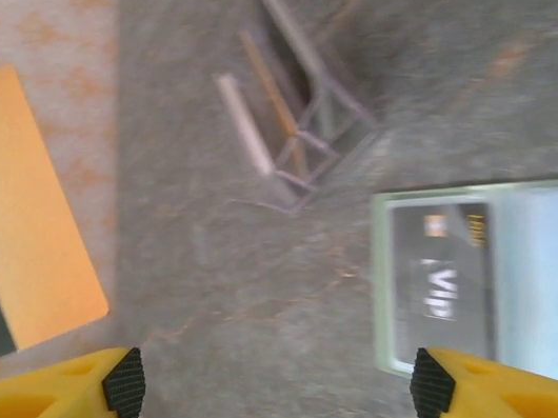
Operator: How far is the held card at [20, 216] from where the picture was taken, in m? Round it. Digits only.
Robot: 0.13
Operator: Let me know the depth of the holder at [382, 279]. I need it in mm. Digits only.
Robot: 246
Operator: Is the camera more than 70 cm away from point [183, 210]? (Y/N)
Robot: N
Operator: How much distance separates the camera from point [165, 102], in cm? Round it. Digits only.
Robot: 47
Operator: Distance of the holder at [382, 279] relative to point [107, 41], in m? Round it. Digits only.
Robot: 0.63
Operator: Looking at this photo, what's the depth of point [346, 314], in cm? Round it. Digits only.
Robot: 27
